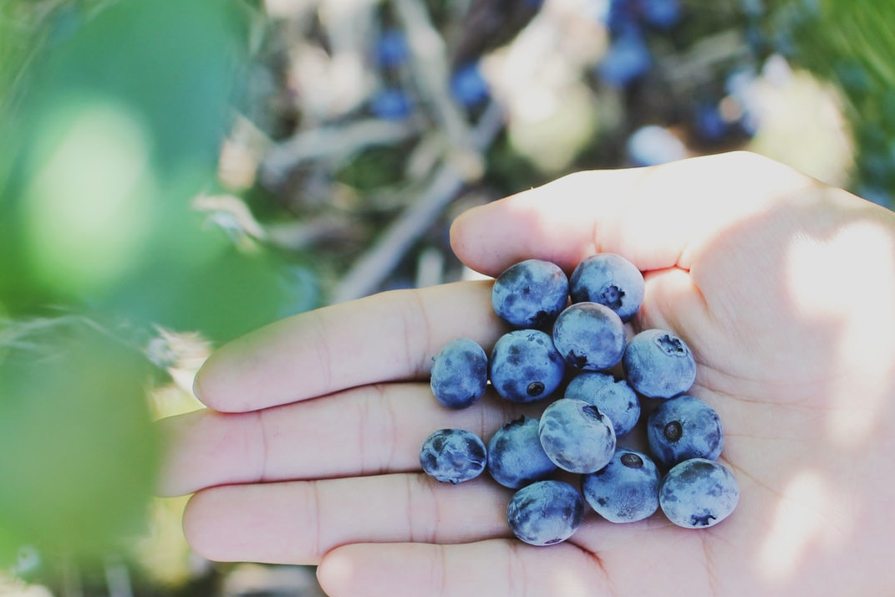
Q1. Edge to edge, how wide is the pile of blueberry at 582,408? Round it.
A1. 6 centimetres

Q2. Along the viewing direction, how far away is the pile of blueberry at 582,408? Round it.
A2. 25 centimetres

